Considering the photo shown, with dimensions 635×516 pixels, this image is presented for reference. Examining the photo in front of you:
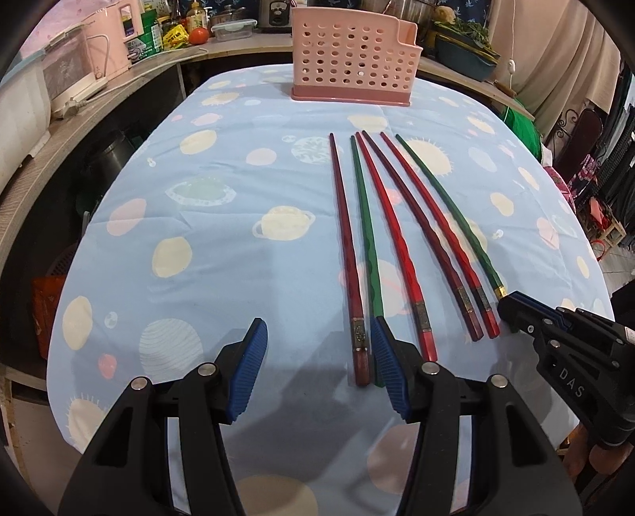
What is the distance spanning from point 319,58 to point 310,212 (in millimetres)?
239

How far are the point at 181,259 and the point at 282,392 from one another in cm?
11.3

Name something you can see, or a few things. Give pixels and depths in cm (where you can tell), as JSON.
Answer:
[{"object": "blue patterned tablecloth", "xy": [222, 245], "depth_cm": 16.3}, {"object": "pink perforated utensil holder", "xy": [354, 60], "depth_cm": 24.7}, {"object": "tomato", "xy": [198, 35]}]

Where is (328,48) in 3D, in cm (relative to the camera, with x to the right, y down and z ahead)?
(1.3, -27.3, 23.1)

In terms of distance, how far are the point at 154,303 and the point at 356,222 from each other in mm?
158

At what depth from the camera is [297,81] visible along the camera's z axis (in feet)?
0.908

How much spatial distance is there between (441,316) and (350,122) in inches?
9.38

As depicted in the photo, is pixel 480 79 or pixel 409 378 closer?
pixel 409 378

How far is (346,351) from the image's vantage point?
13.1 cm

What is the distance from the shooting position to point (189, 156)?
21.8 centimetres

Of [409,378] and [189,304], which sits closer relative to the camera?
[409,378]

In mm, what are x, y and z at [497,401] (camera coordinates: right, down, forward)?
(56, 45, 51)

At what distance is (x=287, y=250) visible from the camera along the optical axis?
165mm

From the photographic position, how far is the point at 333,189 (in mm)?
197

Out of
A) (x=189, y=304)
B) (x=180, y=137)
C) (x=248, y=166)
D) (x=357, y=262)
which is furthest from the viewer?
(x=180, y=137)

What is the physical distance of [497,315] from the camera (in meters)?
0.144

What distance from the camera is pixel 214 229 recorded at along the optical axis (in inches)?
6.71

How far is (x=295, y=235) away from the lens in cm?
17.1
